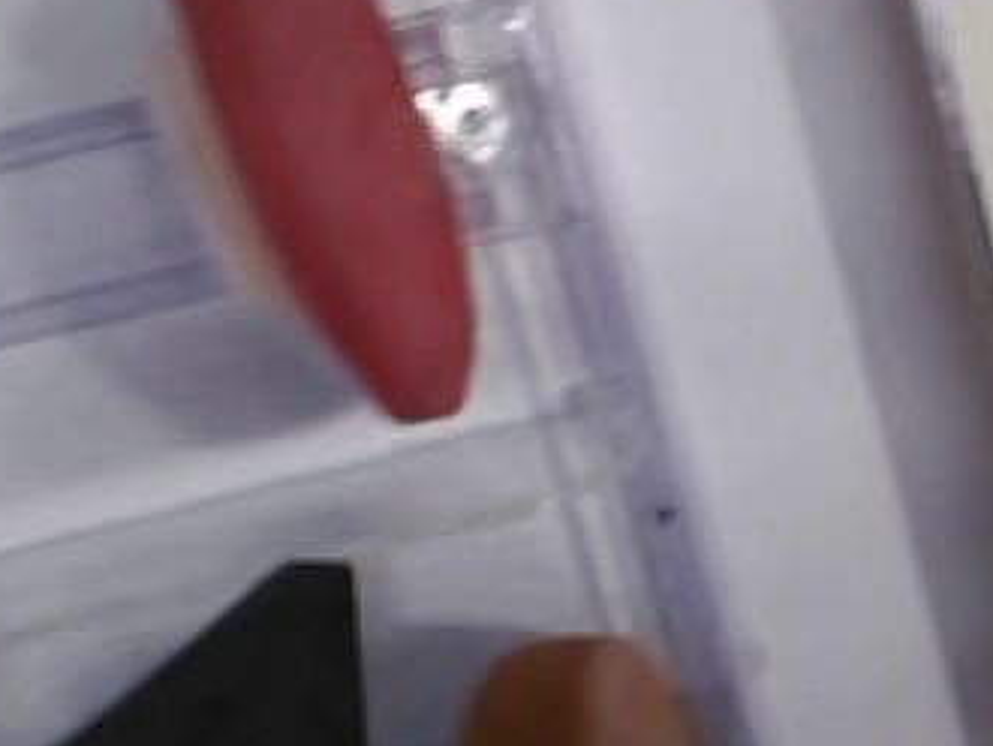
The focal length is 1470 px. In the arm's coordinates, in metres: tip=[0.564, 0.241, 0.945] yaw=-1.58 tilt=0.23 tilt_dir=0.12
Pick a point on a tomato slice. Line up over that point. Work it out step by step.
Tomato slice: pixel (290, 37)
Where the gripper would land: (707, 379)
Offset right in the picture ≈ -0.050 m
Offset up in the picture ≈ 0.055 m
Picture right, in the arm's axes = (cos(yaw), sin(yaw)) = (cos(-1.58), sin(-1.58)) = (-0.009, -1.000)
Picture up, in the arm's axes = (-sin(yaw), cos(yaw)) = (1.000, -0.009)
Move = offset right × picture right + offset up × picture up = -0.050 × (-0.009, -1.000) + 0.055 × (1.000, -0.009) = (0.055, 0.050) m
Target = tip + move = (0.564, 0.241) + (0.055, 0.050) = (0.619, 0.291) m
Length of the move = √(0.055² + 0.050²) = 0.074 m
Lined up before moving (within 0.02 m)? 0.074 ≥ 0.02, so no
